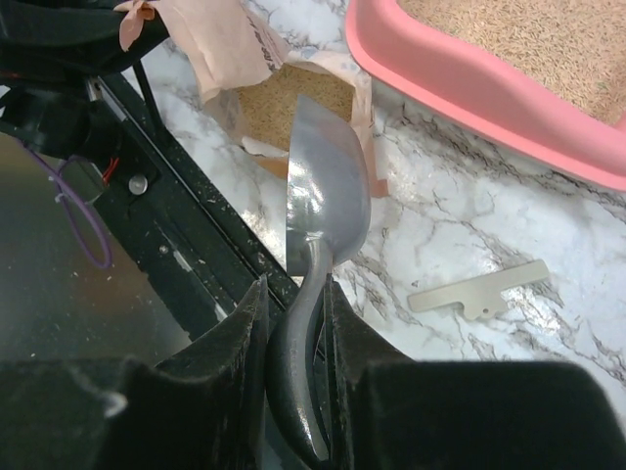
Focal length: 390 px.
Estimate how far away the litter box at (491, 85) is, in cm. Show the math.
Real size ≈ 6.9 cm
Edges: (471, 129), (504, 60)
Apparent size = √((504 - 471)² + (129 - 60)²) = 76 px
Depth = focal length · real size / apparent size = 390 · 6.9 / 76 = 35.4 cm
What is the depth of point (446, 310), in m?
0.433
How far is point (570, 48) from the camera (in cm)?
40.7
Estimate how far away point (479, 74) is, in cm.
30.9
